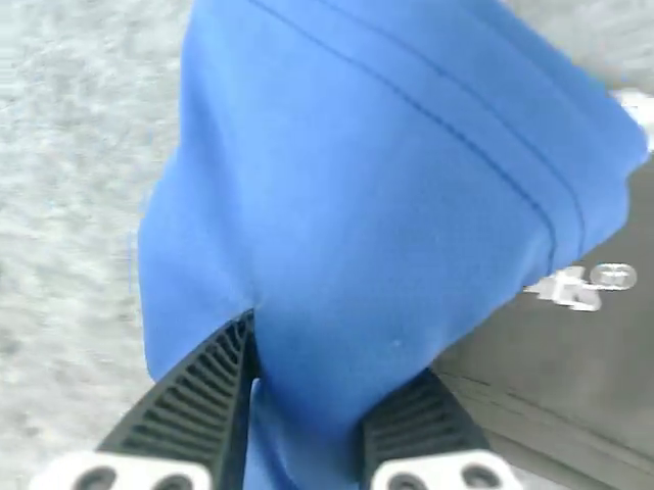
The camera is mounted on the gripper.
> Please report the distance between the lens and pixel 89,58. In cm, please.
24.5 centimetres, roughly.
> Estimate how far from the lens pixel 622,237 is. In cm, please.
Depth: 21.0 centimetres.
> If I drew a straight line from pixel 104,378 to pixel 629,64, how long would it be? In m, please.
Just about 0.345 metres.
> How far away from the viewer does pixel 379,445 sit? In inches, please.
3.3 inches or so.
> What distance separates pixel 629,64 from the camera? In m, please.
Roughly 0.271 metres.
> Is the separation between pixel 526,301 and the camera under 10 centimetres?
no
